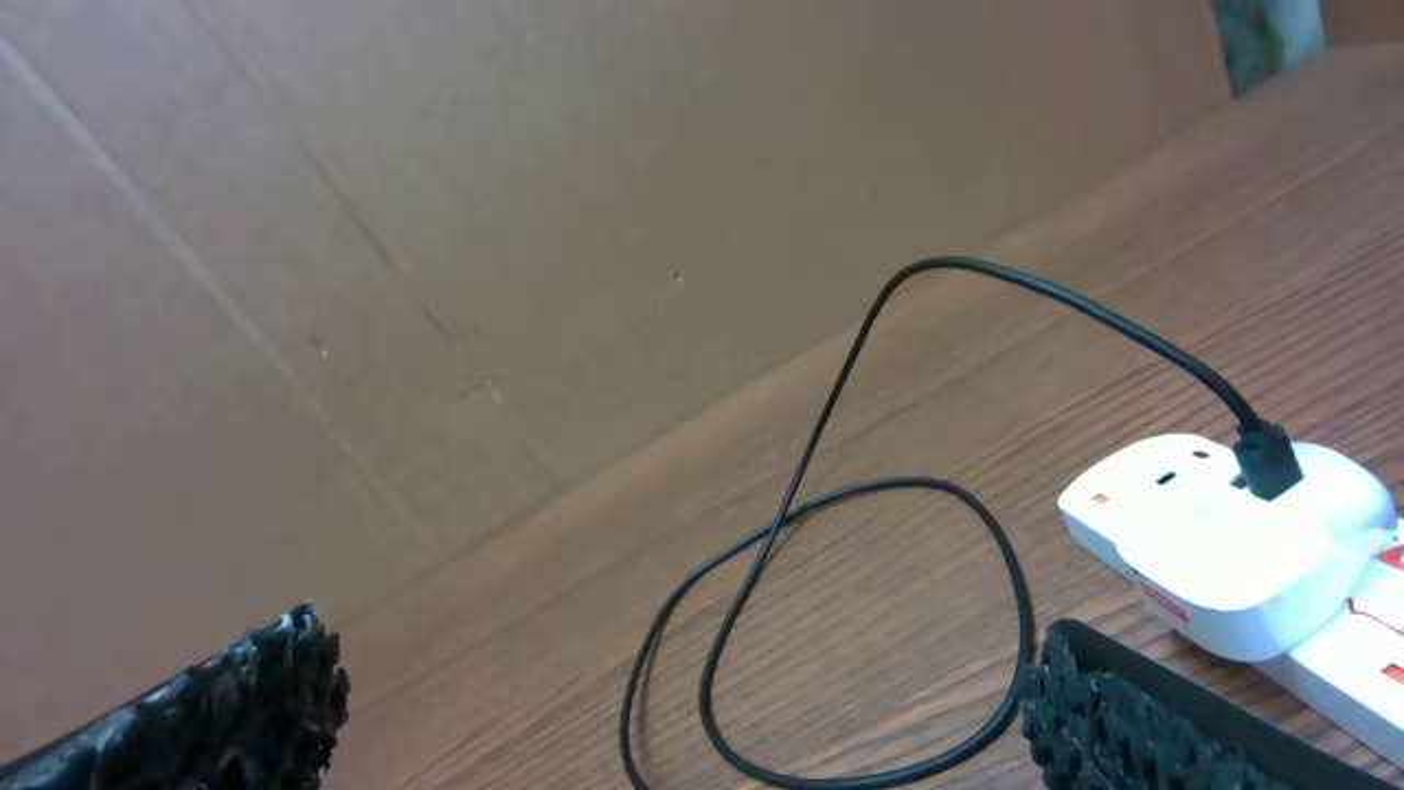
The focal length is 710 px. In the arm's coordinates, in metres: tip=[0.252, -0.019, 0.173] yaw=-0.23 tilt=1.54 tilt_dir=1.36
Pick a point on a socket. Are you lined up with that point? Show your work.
Socket: pixel (1240, 538)
Going straight down, the gripper lands: below the image
Gap right in the image ≈ 0.110 m
Gap up in the image ≈ 0.105 m
Image right, in the arm's axes = (cos(yaw), sin(yaw)) = (cos(-0.23), sin(-0.23)) = (0.974, -0.228)
Image up, in the arm's axes = (-sin(yaw), cos(yaw)) = (0.228, 0.974)
Move = gap right · image right + gap up · image up = 0.110 · (0.974, -0.228) + 0.105 · (0.228, 0.974) = (0.131, 0.077) m
New position = tip + move = (0.252, -0.019) + (0.131, 0.077) = (0.383, 0.058) m
Distance to move = √(0.131² + 0.077²) = 0.152 m
Lined up (within 0.02 m)? 0.152 ≥ 0.02, so no
